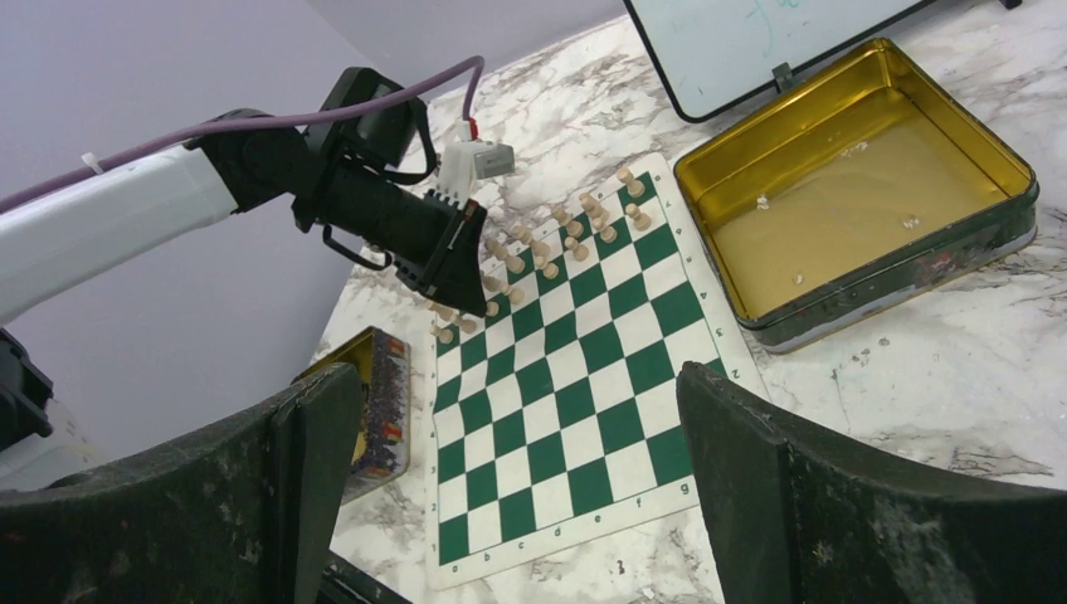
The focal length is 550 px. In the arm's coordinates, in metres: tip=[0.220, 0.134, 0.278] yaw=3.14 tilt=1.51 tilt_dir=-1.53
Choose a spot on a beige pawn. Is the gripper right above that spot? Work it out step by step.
Beige pawn: at (634, 188)
Where the gripper would land: (802, 546)
Gap right in the picture ~ -0.060 m
Gap up in the picture ~ 0.332 m
Picture right, in the arm's axes = (cos(yaw), sin(yaw)) = (cos(3.14), sin(3.14)) = (-1.000, 0.002)
Picture up, in the arm's axes = (-sin(yaw), cos(yaw)) = (-0.002, -1.000)
Move = gap right * picture right + gap up * picture up = -0.060 * (-1.000, 0.002) + 0.332 * (-0.002, -1.000) = (0.059, -0.332) m
Target = tip + move = (0.220, 0.134) + (0.059, -0.332) = (0.279, -0.198) m
Length of the move = sqrt(0.059**2 + (-0.332)**2) = 0.337 m
Lined up (within 0.02 m)? 0.337 >= 0.02, so no
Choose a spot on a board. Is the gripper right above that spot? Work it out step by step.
Board: at (558, 458)
Where the gripper would land: (802, 546)
Gap right in the picture ~ -0.172 m
Gap up in the picture ~ 0.093 m
Picture right, in the arm's axes = (cos(yaw), sin(yaw)) = (cos(3.14), sin(3.14)) = (-1.000, 0.002)
Picture up, in the arm's axes = (-sin(yaw), cos(yaw)) = (-0.002, -1.000)
Move = gap right * picture right + gap up * picture up = -0.172 * (-1.000, 0.002) + 0.093 * (-0.002, -1.000) = (0.172, -0.093) m
Target = tip + move = (0.220, 0.134) + (0.172, -0.093) = (0.392, 0.041) m
Length of the move = sqrt(0.172**2 + (-0.093)**2) = 0.196 m
Lined up (within 0.02 m)? 0.196 >= 0.02, so no
